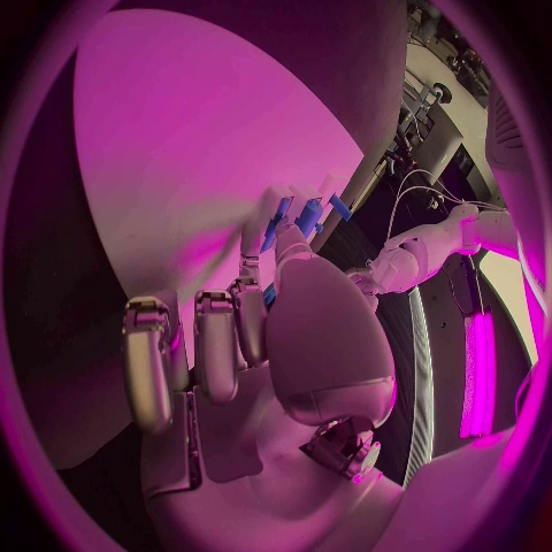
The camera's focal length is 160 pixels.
### Depth to pixel (288, 189), please.
A) 4 cm B) 7 cm C) 2 cm D) 12 cm
D) 12 cm

### Pixel (343, 181) — depth?
A) 12 cm B) 5 cm C) 24 cm D) 52 cm
C) 24 cm

### Which one is less deep in the scene, pixel (242, 135) or pixel (328, 108)?
A) pixel (328, 108) B) pixel (242, 135)
B) pixel (242, 135)

### I want to know how far the board near (174, 173) is from the camera.
A) 4 cm B) 5 cm
B) 5 cm

### Please tell me whether pixel (237, 175) or pixel (331, 160) is farther from the camera.
A) pixel (237, 175) B) pixel (331, 160)
B) pixel (331, 160)

### How far is pixel (212, 168) from where the picture was taken?
A) 19 cm B) 11 cm C) 33 cm D) 7 cm
D) 7 cm

